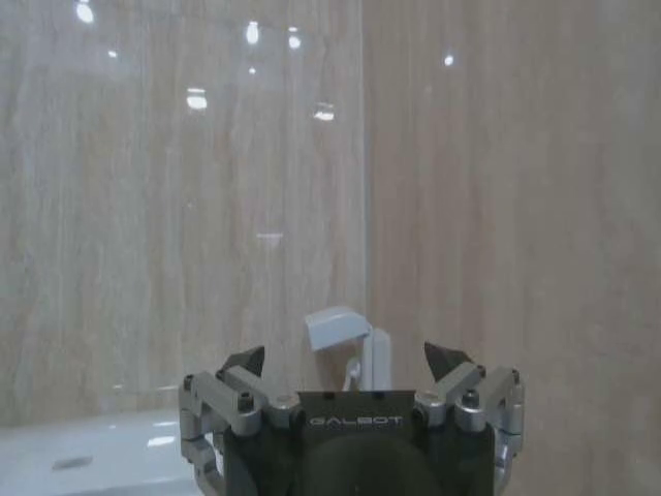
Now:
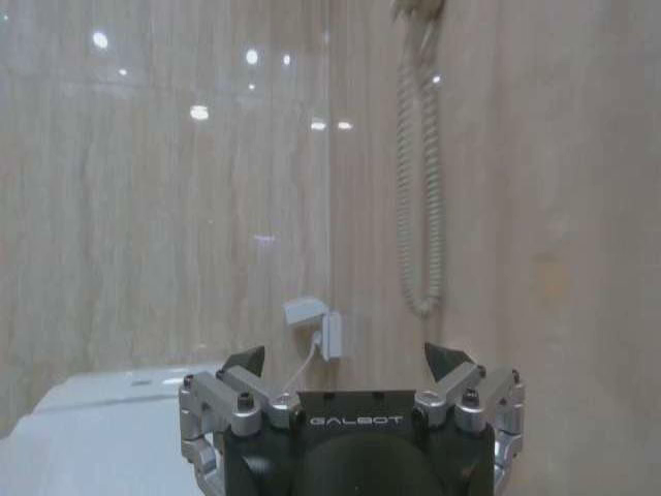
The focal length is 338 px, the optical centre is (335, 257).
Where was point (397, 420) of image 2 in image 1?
on the gripper
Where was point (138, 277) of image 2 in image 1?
[93, 280]
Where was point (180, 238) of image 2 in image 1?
[154, 223]
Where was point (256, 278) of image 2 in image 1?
[264, 280]
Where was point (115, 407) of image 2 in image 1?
out of view
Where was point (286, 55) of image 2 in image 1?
out of view
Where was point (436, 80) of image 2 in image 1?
out of view
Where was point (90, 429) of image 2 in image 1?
out of view
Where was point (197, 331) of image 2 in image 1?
[180, 356]
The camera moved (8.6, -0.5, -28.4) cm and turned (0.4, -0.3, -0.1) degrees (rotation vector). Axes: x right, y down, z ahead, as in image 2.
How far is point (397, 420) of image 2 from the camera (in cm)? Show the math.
Match in image 1: it moves with the camera, so can't triangulate
Depth ≈ 13.1 cm
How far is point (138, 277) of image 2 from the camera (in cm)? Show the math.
Match in image 1: (93, 280)
Lens distortion: small
With the camera's turn undone = (93, 280) rotated by (-0.4, 0.3, 0.1) degrees = (96, 282)
Shift in x = 96 - 138 = -42 px
Pixels from centre = 96 - 335 = -239 px
Depth = (focal length · move right - pixels from centre · move ahead) / shift = (338 · 8.6 - (-239) · (-28.4)) / (-42) = (2906.8 - 6787.6) / (-42) = -3880.8 / (-42) = 92.4 cm
